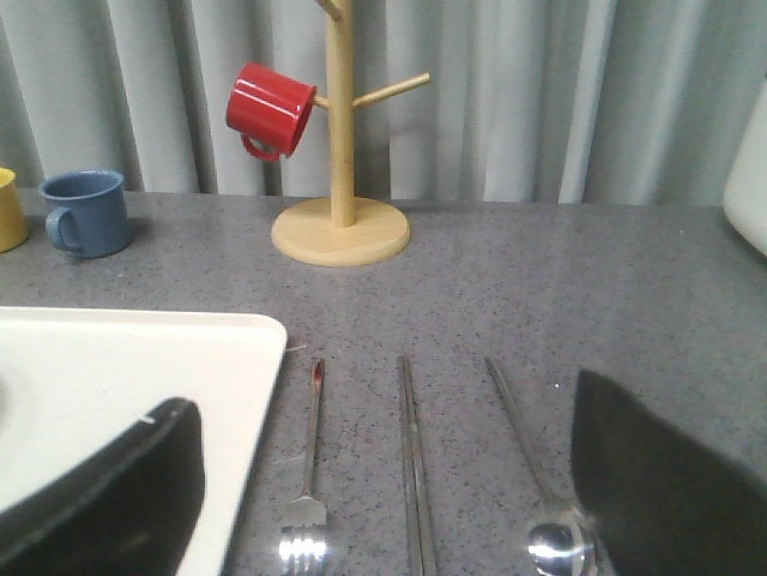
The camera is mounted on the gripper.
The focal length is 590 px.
Prompt: A vertical line starts at the photo's centre and slides sideways. To reach a side edge without ever crossing the spoon at (560, 539), which way should it slide, left or right?
Response: left

Prompt: If a reach ended at the fork at (302, 545) instead of the spoon at (560, 539), which way must the arm go to fix it, left or right?
Response: right

